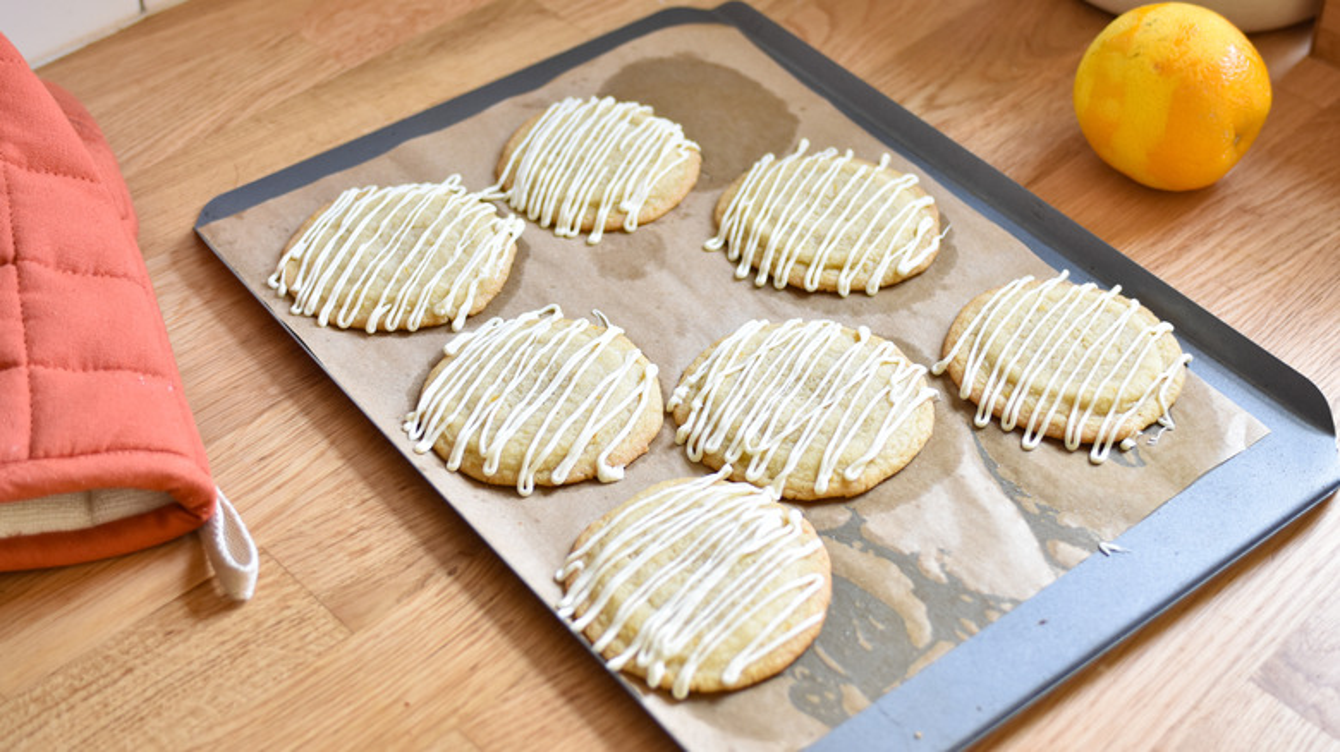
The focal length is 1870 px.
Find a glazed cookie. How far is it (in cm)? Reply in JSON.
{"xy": [698, 584], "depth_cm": 56.6}
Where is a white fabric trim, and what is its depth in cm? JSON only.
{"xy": [231, 550], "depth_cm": 58.8}
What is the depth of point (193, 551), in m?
0.595
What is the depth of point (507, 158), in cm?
71.5
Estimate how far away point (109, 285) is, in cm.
61.7
